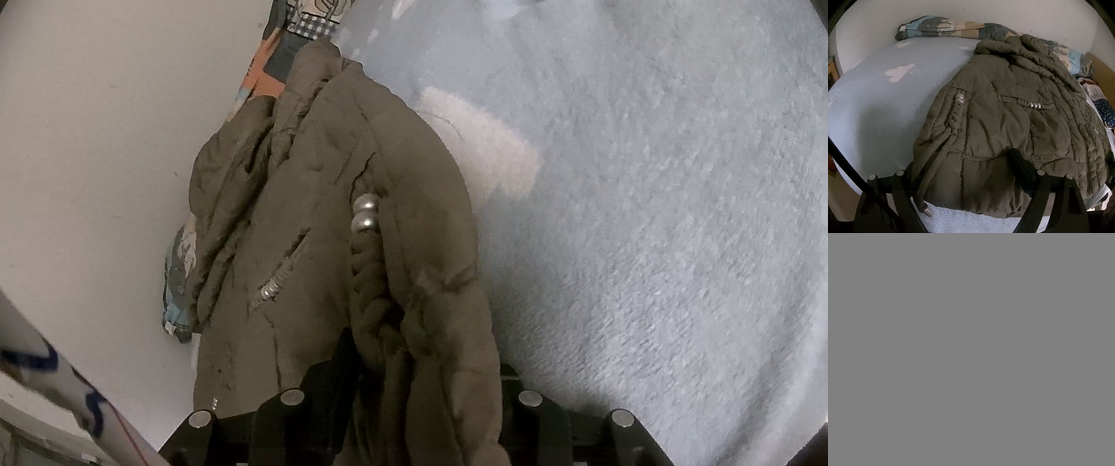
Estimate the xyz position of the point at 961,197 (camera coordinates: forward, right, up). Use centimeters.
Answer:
(7.8, -0.8, -6.8)

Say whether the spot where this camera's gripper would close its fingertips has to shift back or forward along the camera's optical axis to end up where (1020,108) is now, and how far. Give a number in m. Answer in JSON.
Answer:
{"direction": "forward", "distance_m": 0.021}

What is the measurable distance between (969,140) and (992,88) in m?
0.097

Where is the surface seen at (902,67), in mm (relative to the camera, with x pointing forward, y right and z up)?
(253, -202, 154)

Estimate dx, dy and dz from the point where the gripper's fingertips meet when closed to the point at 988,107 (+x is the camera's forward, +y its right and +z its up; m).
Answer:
(0.008, 0.022, 0.051)

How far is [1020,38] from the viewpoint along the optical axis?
1.100 ft

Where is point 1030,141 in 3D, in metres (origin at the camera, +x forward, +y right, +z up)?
(0.126, 0.076, -0.028)

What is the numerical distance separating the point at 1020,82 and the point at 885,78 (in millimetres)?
329

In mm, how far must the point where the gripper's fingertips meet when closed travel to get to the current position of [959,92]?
74

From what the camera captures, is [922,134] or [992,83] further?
[992,83]

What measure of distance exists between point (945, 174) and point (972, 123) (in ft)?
0.197

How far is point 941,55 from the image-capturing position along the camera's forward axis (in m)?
0.321

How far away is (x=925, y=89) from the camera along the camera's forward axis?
0.199 metres

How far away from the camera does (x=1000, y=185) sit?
8.4cm

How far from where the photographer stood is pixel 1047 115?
0.154 meters

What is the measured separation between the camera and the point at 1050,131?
0.130 m

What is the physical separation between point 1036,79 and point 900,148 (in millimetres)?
313

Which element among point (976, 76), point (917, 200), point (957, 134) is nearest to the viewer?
point (917, 200)

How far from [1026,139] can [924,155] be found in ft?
0.373

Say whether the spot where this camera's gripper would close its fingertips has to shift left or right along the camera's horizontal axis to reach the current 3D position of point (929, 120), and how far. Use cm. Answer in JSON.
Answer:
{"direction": "left", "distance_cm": 4.2}

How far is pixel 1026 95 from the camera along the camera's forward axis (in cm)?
17.2

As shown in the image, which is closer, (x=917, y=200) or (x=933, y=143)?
(x=917, y=200)

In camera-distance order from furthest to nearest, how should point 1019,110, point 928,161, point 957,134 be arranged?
point 1019,110 → point 957,134 → point 928,161

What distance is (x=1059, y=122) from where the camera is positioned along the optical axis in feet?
0.472

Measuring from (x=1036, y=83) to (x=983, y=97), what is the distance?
0.158 metres

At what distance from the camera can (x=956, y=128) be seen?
0.111 metres

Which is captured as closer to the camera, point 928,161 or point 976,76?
point 928,161
